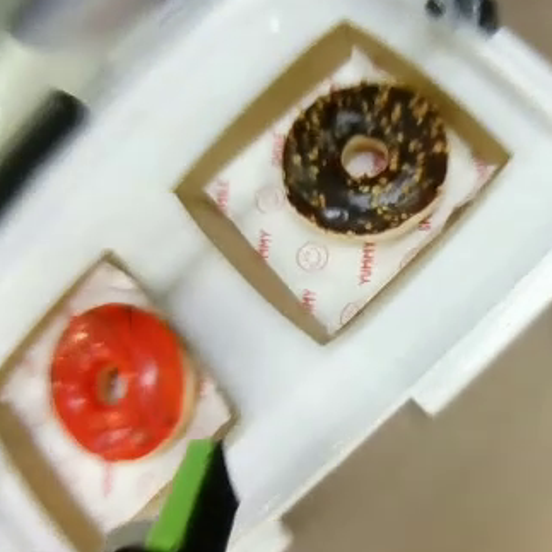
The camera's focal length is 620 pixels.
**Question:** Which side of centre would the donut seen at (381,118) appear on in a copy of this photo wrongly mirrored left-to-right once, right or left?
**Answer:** left

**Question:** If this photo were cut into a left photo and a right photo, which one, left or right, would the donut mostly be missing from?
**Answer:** left

